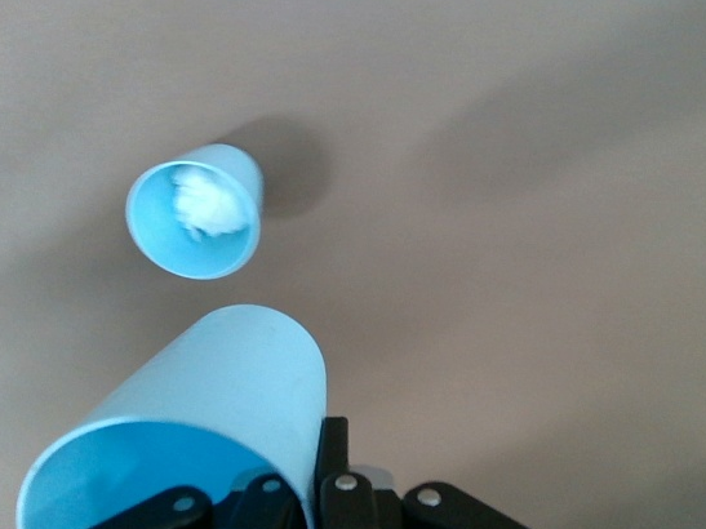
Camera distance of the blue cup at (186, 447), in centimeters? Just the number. 18.1
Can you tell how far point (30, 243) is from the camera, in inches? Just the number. 15.0
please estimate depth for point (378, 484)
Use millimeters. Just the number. 497
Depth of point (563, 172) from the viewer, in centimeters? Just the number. 35.9
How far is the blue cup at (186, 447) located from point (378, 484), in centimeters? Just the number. 36.1
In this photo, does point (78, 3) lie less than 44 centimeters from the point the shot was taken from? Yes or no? Yes.
